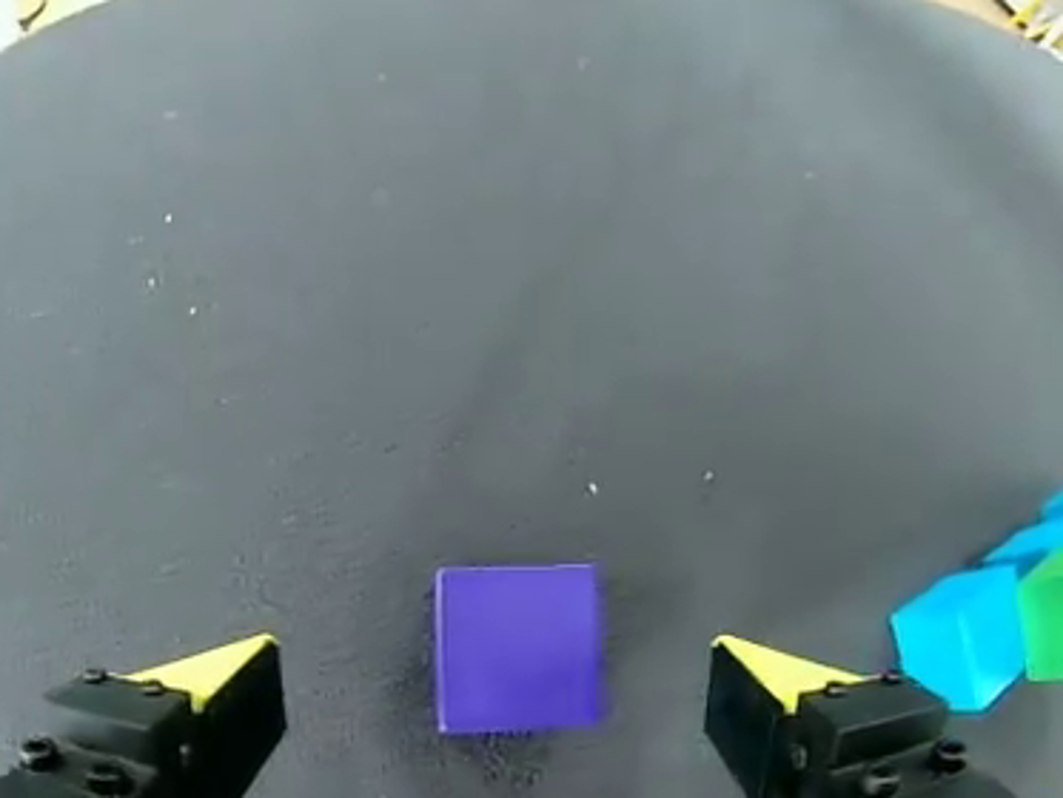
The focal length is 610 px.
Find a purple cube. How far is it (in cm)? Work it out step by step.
Location: (520, 645)
Endpoints: (434, 649), (602, 649)
Size in pixels = 602 - 434 = 168 px
Actual size: about 2.9 cm
Distance = focal length * actual size / size in pixels = 610 * 2.9 / 168 = 10.5 cm
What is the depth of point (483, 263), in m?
0.154
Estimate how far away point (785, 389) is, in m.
0.152
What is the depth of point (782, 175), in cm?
17.8
